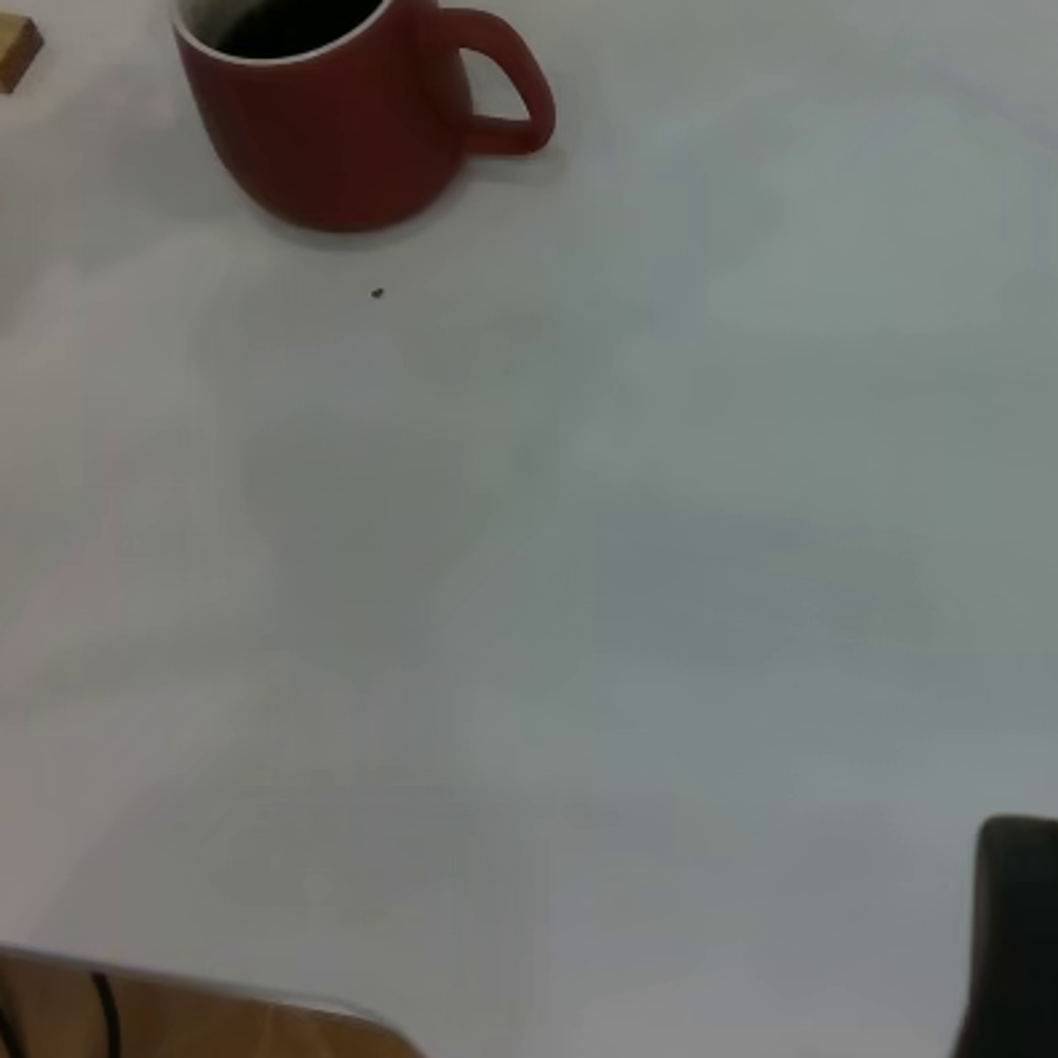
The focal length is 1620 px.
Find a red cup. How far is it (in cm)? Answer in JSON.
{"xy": [327, 84], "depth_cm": 53.5}
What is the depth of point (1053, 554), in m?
0.53
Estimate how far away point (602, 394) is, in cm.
56.8
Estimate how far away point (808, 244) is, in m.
0.60
